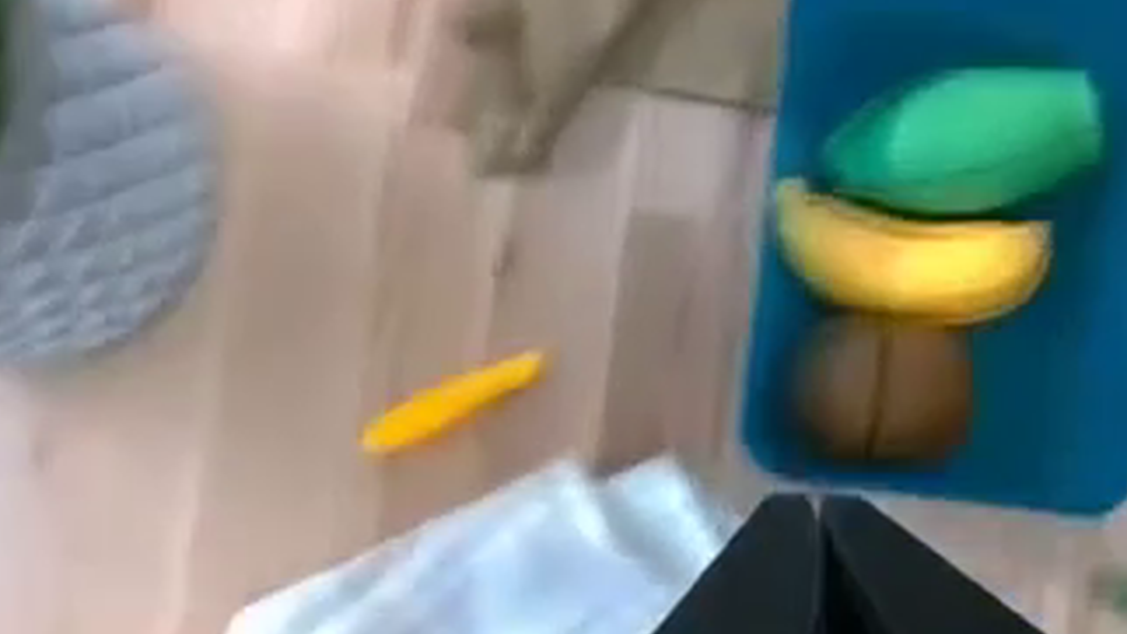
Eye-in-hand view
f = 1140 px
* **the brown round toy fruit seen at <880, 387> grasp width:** 6 cm.
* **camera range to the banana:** 38 cm.
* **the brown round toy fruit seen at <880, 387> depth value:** 36 cm.
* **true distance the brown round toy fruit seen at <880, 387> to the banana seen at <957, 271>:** 5 cm.
